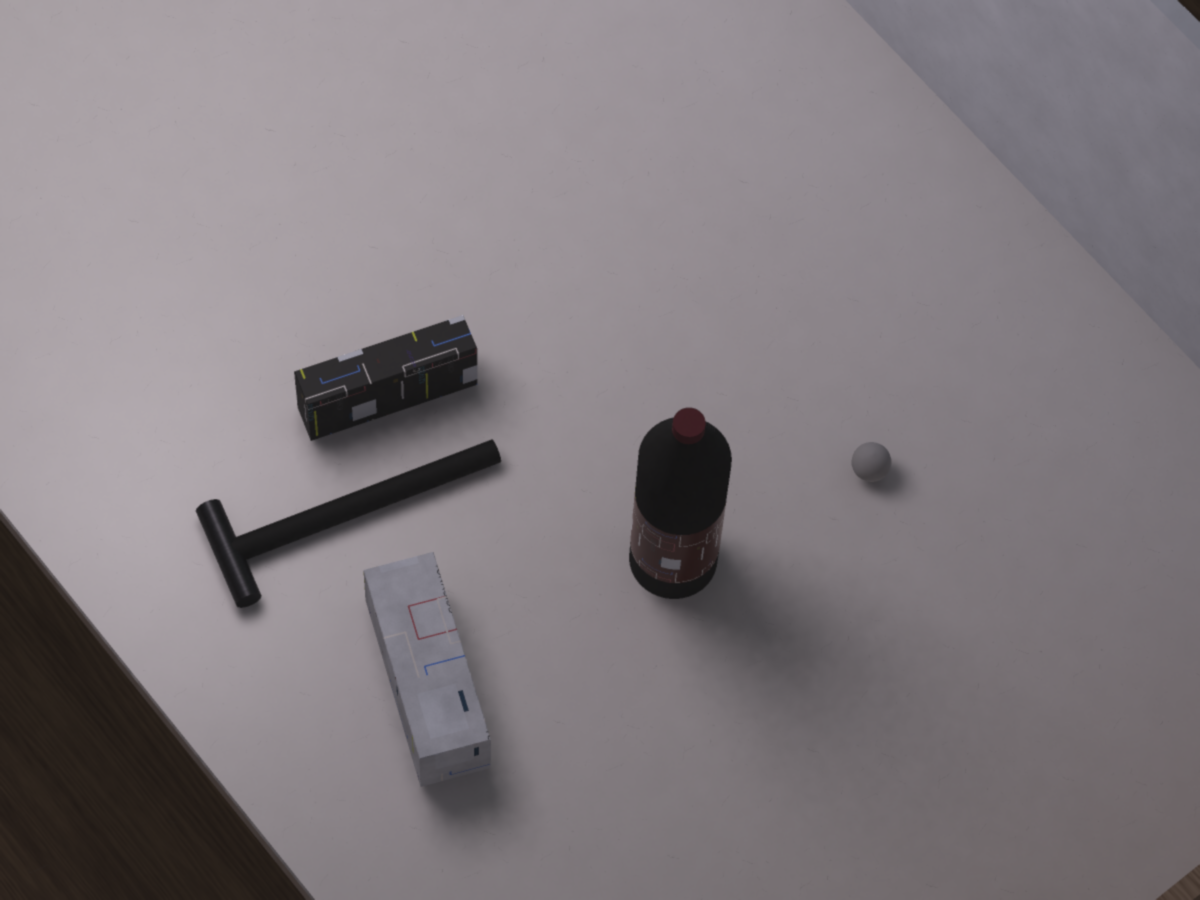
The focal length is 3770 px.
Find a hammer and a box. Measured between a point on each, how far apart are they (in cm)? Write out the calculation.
Hammer: at (326, 515), depth ≈ 371.4 cm
Box: at (427, 669), depth ≈ 359.2 cm
Offset in the image plane ≈ 17.9 cm
Depth offset = 371.4 − 359.2 = 12.2 cm
Total distance = √(offset in the image plane² + depth offset²) = √(17.9² + 12.2²) = 21.7 cm
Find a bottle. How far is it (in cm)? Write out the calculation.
Location: (679, 505)
Edge pixels: (634, 498), (725, 507)
Apparent size = √((725 − 634)² + (507 − 498)²) = 91 px
Actual size ≈ 8.7 cm
Distance from the camera = focal length × actual size / apparent size = 3770 × 8.7 / 91 = 360.4 cm
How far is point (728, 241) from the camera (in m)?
3.89
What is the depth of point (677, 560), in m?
3.63
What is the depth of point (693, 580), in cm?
368.2
